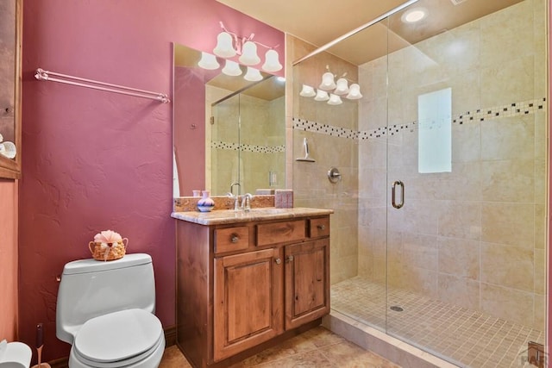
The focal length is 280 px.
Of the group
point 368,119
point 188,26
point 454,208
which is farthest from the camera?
point 368,119

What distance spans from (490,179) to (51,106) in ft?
9.86

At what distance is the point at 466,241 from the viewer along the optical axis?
2355mm

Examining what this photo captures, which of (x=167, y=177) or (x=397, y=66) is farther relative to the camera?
(x=397, y=66)

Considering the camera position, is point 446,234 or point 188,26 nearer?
point 188,26

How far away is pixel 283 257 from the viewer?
185cm

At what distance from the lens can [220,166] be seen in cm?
220

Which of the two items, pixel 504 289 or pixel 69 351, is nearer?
pixel 69 351

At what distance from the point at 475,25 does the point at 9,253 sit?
11.1 feet

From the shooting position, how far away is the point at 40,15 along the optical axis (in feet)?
4.96

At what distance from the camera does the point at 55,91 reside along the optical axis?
1.55 meters

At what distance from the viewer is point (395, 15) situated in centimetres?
222

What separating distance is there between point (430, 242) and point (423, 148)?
34.2 inches

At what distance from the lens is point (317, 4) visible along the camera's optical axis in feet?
7.23

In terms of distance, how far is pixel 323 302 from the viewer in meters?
2.09

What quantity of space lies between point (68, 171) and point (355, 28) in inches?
95.5

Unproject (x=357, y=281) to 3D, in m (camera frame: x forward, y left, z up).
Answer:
(2.93, -0.85, -1.01)

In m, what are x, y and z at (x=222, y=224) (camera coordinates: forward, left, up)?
(1.56, 0.29, -0.22)

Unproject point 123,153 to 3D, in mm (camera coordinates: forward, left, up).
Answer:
(1754, 947, 188)

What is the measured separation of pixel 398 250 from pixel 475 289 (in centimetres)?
69

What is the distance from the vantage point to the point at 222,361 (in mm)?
1696

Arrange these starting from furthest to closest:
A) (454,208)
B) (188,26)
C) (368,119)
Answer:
(368,119) > (454,208) > (188,26)

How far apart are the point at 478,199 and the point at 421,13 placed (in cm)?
155
